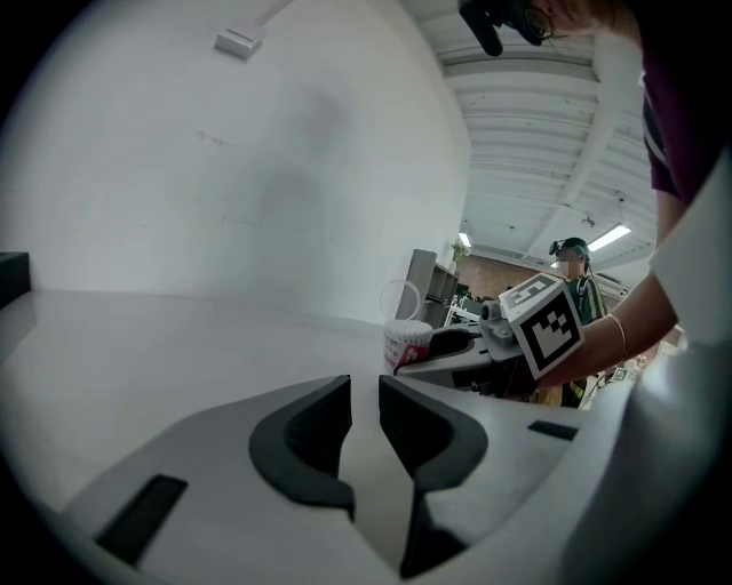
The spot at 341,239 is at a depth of 53.3 centimeters.
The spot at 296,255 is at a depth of 43.6 centimeters.
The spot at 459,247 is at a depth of 130.2 centimeters.
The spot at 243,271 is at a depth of 34.2 centimeters.
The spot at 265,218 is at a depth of 34.5 centimeters.
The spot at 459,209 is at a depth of 143.2 centimeters.
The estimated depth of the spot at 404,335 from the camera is 17.3 centimeters.
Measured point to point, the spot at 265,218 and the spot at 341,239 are 24.1 centimeters apart.
